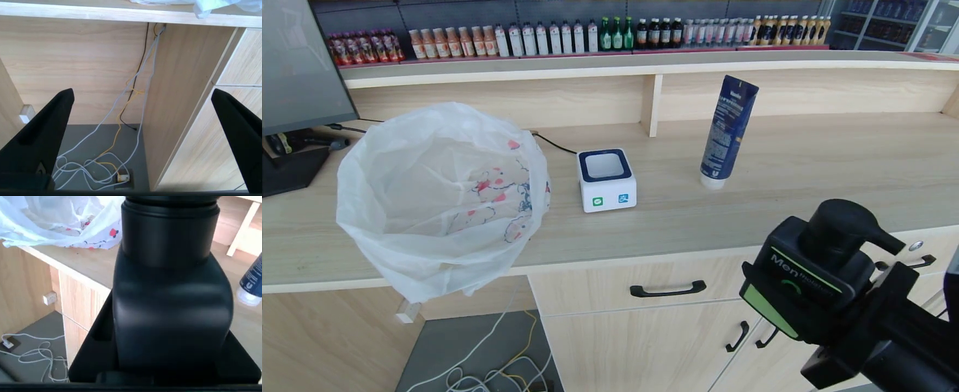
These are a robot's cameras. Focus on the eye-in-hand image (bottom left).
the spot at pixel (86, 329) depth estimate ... 41.3 cm
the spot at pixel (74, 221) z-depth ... 50.6 cm
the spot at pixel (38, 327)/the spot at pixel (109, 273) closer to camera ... The spot at pixel (109, 273)
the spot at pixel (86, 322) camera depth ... 40.0 cm
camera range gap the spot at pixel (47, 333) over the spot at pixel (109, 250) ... 85.6 cm
